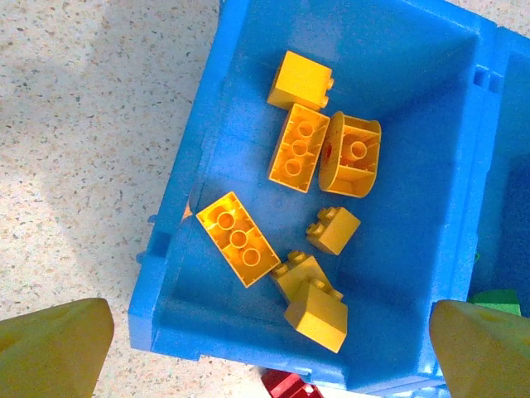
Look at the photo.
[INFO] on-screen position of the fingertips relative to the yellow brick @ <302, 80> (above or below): Below.
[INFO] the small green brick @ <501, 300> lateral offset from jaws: Right 19.4 centimeters.
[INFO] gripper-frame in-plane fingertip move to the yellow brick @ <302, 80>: Right 2.4 centimeters and up 4.1 centimeters.
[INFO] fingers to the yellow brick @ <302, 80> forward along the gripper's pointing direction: 19.0 centimeters.
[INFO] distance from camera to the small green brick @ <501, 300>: 26.7 centimeters.
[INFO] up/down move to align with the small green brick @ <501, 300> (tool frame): Down 12.4 centimeters.
